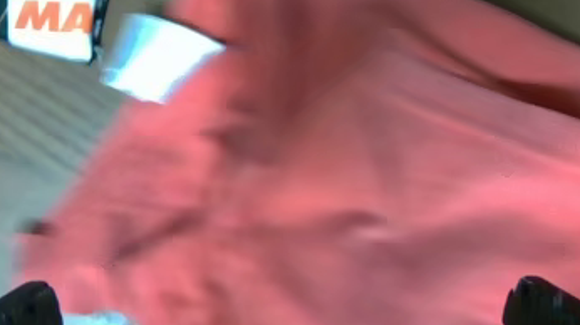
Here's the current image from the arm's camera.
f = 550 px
Question: I want to know how far the spot at column 274, row 153 is from the camera. Use cm. Answer in a sentence.
Answer: I'd estimate 22.3 centimetres.

Question: Does the spot at column 119, row 208 lie beyond 33 centimetres of the camera?
Answer: nope

Question: Find the distance between the spot at column 25, row 103 and the camera. Use cm. Tell me briefly.
Answer: Somewhere near 21.9 centimetres.

Question: Compare the spot at column 32, row 314 with the spot at column 210, row 216: which one is closer to the camera? Answer in a sentence.
Answer: That would be the spot at column 32, row 314.

Question: Between the spot at column 119, row 208 and the spot at column 210, row 216, how far is it? Use cm. Answer in a sentence.
Answer: My estimate is 3.8 centimetres.

